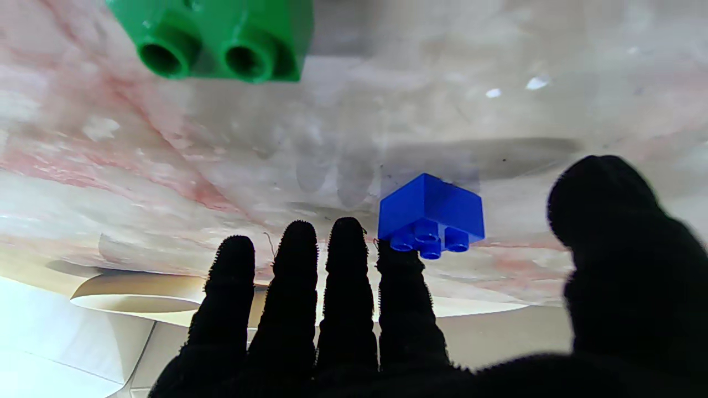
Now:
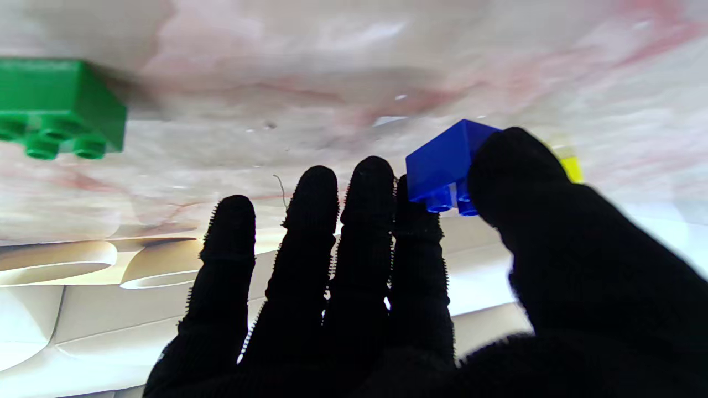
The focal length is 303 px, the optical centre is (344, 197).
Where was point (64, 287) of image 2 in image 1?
[153, 324]
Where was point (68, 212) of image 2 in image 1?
[178, 236]
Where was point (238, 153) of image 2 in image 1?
[429, 150]
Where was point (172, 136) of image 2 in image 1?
[350, 103]
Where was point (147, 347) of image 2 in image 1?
out of view
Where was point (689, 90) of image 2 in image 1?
out of view
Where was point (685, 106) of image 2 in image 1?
out of view
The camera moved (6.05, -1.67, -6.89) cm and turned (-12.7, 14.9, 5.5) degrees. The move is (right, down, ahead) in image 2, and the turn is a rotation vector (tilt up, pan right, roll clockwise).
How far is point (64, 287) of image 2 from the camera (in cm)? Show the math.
In image 1: (153, 324)
Lens distortion: small
Without the rotation = (153, 324) rotated by (12.7, -14.9, -5.5) degrees = (55, 293)
Disparity in x = 55 - 64 = -9 px, too small to triangulate
Depth by eye ≈ 41.0 cm
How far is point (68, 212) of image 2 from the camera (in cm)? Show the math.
In image 1: (178, 236)
Lens distortion: small
Without the rotation = (178, 236) rotated by (12.7, -14.9, -5.5) degrees = (61, 192)
Disparity in y = 192 - 212 = -20 px
Pixels from centre = 192 - 197 = -5 px
Depth = (focal length × move down - pixels from centre × move ahead) / disparity = (303 × (-1.67) - (-5) × (-6.89)) / (-20) = (-506.01 - 34.45) / (-20) = -540.46 / (-20) = 27.0 cm
